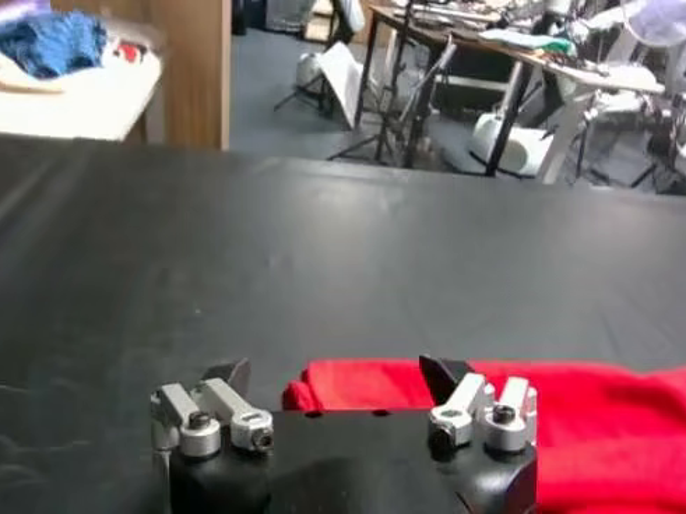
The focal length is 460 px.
What is the distance between the camera and the surface at (528,88)?
Answer:
About 119.8 in
Range to the surface at (548,405)?
Answer:
About 11.7 in
Quick sanity check: the surface at (126,57) more than 50 in out from the camera?
Answer:
No
